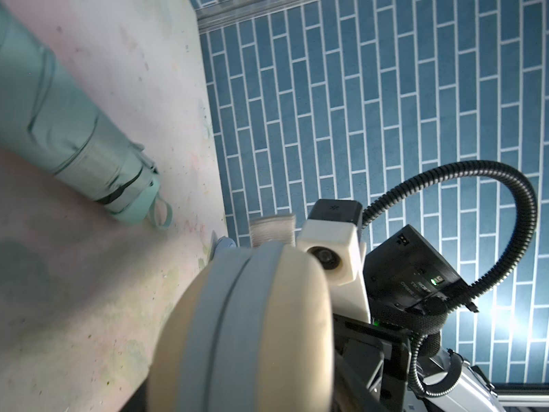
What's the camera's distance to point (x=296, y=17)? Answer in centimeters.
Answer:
60.5 cm
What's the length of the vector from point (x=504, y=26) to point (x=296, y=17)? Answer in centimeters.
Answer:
45.1 cm
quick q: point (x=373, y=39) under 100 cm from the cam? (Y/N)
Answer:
Y
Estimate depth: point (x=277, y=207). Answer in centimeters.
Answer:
65.5 cm
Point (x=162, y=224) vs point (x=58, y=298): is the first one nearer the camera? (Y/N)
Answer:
N
